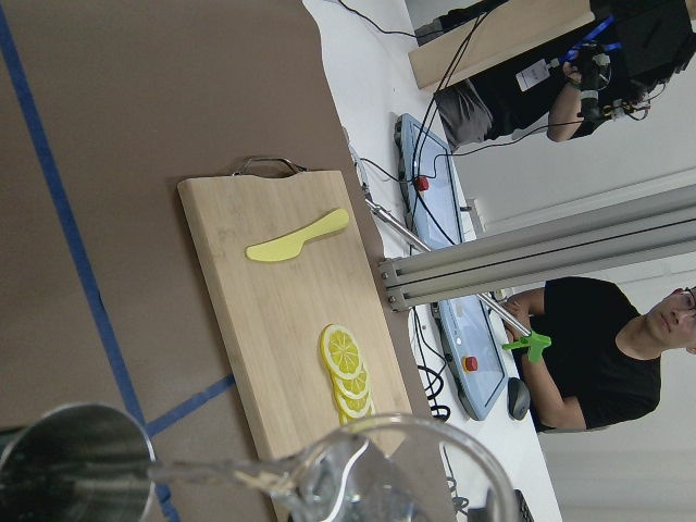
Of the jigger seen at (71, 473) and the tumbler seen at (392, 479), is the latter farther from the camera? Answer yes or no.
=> Yes.
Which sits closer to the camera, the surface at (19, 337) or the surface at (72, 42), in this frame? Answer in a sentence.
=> In the depth comparison of the surface at (19, 337) and the surface at (72, 42), the closer one is the surface at (19, 337).
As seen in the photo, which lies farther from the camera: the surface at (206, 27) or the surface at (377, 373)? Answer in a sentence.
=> Between the surface at (206, 27) and the surface at (377, 373), the one lying at greater depth is the surface at (377, 373).
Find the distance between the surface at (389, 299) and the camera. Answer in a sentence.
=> The camera is separated from the surface at (389, 299) by 650 mm.
